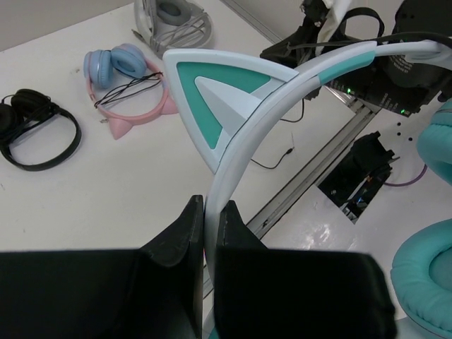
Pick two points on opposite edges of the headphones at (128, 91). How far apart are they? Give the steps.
Physical size ≈ 18.6 cm
Endpoints: (110, 51), (143, 124)
Size in the image = √((143 − 110)² + (124 − 51)²) = 80 px
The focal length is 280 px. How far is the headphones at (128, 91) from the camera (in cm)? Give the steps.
Distance from the camera = focal length × physical size ÷ size in the image = 280 × 18.6 ÷ 80 = 65.1 cm
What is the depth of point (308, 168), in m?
0.685
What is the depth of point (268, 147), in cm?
68.6
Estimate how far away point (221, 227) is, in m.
0.099
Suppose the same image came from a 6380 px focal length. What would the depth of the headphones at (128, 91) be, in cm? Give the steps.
Distance from the camera = focal length × physical size ÷ size in the image = 6380 × 18.6 ÷ 80 = 1483.4 cm
